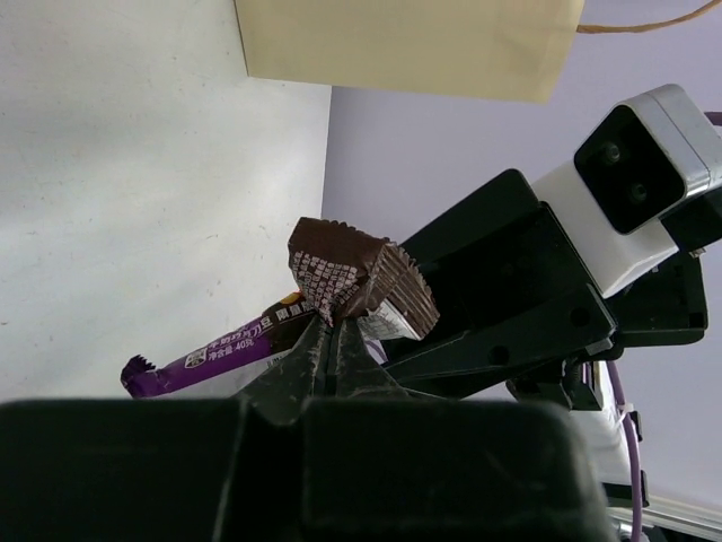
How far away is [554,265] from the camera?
0.176m

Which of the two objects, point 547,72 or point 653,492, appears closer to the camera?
point 547,72

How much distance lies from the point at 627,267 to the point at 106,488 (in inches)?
7.33

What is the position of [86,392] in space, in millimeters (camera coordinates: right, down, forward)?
(-173, 76, 286)

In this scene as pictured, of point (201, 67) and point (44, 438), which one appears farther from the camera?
point (201, 67)

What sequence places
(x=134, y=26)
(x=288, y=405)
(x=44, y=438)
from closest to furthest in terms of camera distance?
1. (x=44, y=438)
2. (x=288, y=405)
3. (x=134, y=26)

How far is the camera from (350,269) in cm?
14.4

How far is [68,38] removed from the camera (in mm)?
227

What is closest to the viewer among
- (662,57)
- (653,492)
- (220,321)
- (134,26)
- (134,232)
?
(134,26)

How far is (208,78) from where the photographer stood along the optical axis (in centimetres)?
35.3

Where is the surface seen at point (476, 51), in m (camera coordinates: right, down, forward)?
(0.096, -0.173, 0.340)

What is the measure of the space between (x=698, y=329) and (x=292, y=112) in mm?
461

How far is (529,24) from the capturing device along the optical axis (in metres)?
0.313

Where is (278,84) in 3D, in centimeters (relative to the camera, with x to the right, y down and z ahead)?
(-8.1, -20.8, 48.1)

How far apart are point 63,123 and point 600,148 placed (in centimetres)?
25.9

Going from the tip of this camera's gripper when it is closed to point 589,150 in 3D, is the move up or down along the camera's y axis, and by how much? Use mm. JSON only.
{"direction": "up", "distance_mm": 65}

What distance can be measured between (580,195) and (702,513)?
854 millimetres

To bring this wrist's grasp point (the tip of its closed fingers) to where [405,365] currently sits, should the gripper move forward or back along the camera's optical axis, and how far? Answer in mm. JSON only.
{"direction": "forward", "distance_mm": 21}

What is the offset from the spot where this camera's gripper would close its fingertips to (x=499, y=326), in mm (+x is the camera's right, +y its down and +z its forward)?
(62, 3, 23)

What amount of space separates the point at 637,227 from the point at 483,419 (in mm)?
166

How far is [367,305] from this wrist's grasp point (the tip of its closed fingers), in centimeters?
1.4

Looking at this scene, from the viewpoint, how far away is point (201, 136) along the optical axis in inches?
14.21

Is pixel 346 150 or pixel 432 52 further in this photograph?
pixel 346 150

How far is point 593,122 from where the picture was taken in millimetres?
673

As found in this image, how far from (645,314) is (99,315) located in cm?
32.4

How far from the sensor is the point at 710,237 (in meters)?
0.158

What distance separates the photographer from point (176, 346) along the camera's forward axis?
38.2 centimetres
